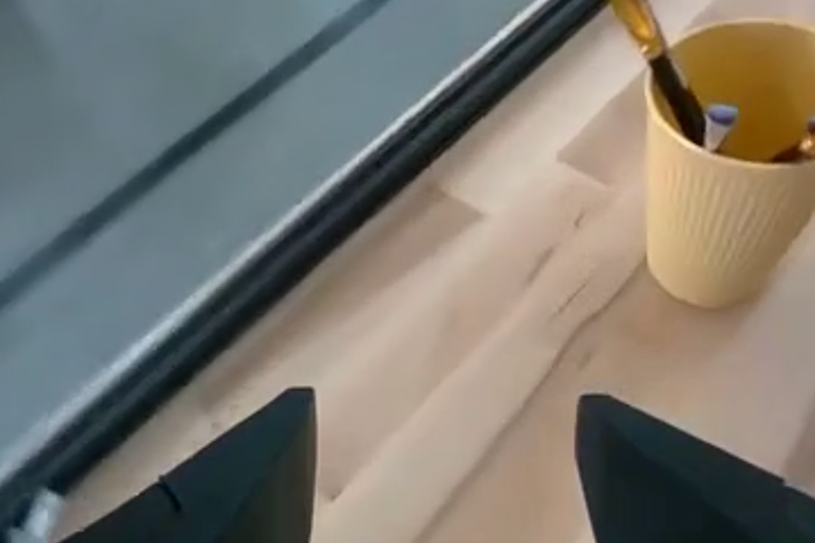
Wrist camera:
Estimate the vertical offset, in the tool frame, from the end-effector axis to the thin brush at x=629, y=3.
up 6.3 centimetres
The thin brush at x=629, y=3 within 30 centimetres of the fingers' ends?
yes
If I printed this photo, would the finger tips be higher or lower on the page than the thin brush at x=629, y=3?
lower
